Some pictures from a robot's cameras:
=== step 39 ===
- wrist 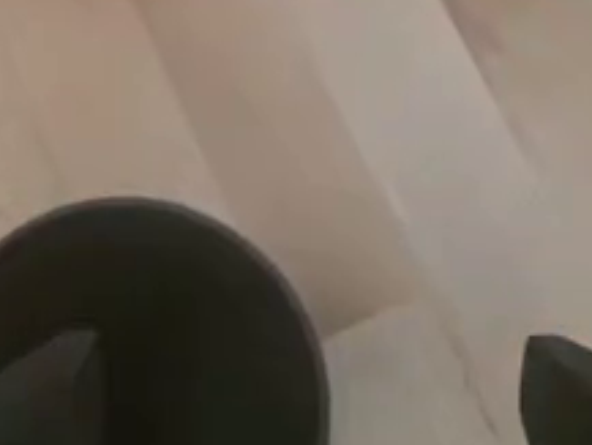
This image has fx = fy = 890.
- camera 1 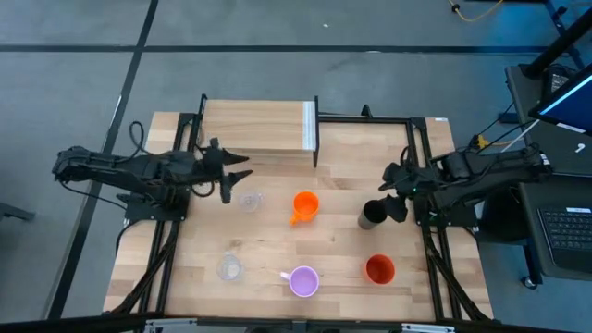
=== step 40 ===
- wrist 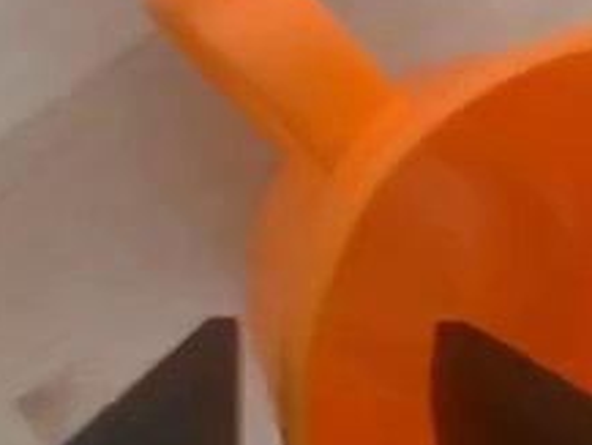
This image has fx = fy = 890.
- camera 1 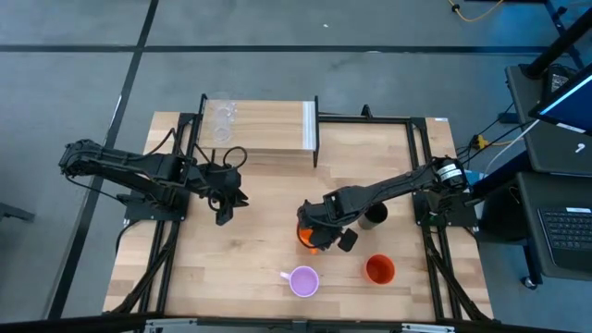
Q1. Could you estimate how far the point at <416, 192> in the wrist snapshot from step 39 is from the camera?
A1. about 0.281 metres

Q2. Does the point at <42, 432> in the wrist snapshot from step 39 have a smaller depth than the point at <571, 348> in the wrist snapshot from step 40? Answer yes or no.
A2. yes

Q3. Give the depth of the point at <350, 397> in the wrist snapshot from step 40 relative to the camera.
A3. about 0.164 metres

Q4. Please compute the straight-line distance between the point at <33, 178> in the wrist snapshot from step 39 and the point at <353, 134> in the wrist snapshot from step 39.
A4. about 0.107 metres

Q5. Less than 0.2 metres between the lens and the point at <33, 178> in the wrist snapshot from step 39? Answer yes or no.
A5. no

